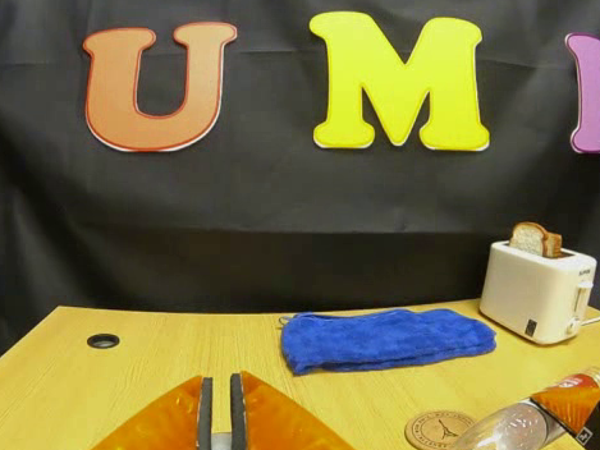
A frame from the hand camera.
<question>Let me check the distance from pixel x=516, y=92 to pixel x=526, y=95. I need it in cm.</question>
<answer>2.4</answer>
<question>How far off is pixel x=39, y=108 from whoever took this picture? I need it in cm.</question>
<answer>64.4</answer>
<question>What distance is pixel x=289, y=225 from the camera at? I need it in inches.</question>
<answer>28.1</answer>
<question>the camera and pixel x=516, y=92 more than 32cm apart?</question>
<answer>Yes.</answer>
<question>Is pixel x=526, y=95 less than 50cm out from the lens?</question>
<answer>No.</answer>
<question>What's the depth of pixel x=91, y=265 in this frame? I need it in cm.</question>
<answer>71.3</answer>
